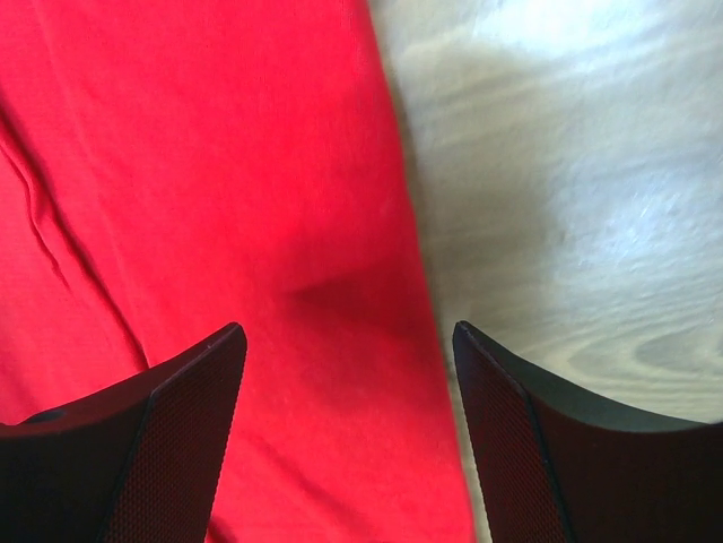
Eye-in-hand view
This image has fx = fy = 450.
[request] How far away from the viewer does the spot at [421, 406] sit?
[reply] The distance between the lens and the spot at [421, 406] is 17.4 cm.
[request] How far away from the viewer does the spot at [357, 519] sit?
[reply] The distance between the lens and the spot at [357, 519] is 20.5 cm.
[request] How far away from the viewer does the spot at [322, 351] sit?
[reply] The distance between the lens and the spot at [322, 351] is 17.4 cm.
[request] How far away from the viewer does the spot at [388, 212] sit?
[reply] The distance between the lens and the spot at [388, 212] is 14.7 cm.
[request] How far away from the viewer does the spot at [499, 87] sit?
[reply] The distance between the lens and the spot at [499, 87] is 12.8 cm.
